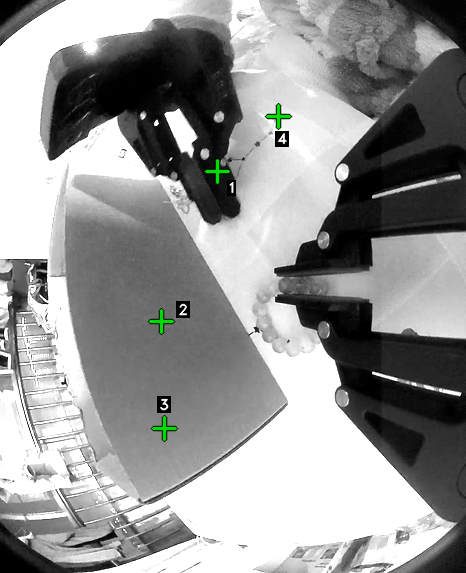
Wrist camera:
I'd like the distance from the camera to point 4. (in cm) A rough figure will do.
13
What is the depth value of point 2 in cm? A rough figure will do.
11
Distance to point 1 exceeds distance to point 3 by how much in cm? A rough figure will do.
6
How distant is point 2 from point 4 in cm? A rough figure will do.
17
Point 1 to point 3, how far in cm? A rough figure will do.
16
